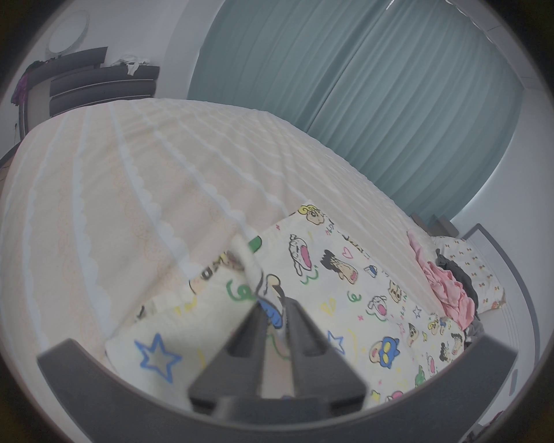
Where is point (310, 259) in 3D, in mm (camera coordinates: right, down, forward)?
(41, 44, 172)

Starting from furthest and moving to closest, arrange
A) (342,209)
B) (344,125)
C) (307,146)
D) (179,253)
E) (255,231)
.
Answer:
(344,125) > (307,146) > (342,209) > (255,231) > (179,253)

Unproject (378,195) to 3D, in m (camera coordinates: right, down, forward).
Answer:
(0.581, -0.153, 0.743)

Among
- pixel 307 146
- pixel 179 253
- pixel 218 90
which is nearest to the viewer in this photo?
pixel 179 253

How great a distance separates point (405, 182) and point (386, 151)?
1.064ft

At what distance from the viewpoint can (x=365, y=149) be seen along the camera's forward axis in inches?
42.34

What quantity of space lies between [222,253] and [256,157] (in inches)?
9.85

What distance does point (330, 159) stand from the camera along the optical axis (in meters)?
0.72

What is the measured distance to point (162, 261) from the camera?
104mm

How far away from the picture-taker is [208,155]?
238 mm

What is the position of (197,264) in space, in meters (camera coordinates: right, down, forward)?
(-0.069, 0.037, 0.118)

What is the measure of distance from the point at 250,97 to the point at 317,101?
0.65 m

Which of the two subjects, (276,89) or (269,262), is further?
(276,89)

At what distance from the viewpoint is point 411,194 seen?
1.07 m

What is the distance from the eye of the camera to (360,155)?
3.657ft

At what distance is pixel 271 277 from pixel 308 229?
0.10 meters

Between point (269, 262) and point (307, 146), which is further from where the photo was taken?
point (307, 146)

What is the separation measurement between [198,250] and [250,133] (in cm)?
42.3

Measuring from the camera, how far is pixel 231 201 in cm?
18.9

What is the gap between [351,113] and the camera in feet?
3.21

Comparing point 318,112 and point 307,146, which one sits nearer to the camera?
point 307,146

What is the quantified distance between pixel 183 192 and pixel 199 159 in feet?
0.30

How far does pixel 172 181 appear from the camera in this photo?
164mm
